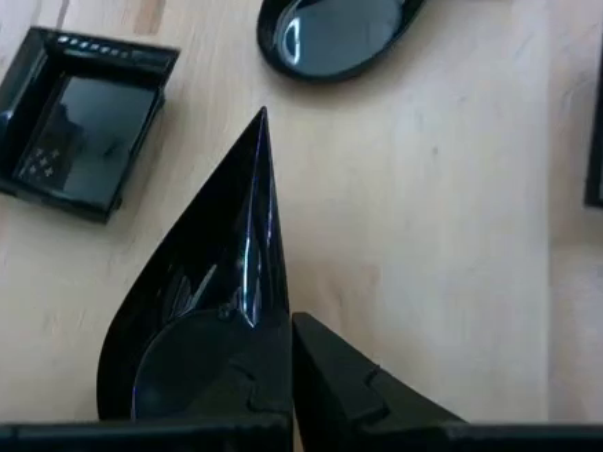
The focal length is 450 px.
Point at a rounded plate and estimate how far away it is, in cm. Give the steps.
Location: (337, 32)
Opposite edges: (258, 41), (394, 41)
Apparent size = 394 − 258 = 136 px
Real size ≈ 4.5 cm
Distance from the camera = focal length × real size ÷ apparent size = 450 × 4.5 ÷ 136 = 14.9 cm
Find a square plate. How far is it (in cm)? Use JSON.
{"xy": [69, 123], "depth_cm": 15.9}
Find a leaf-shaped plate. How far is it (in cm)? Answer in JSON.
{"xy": [209, 298], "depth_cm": 11.6}
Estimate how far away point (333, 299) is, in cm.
13.1
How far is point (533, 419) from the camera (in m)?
0.11
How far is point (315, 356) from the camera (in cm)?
8.1
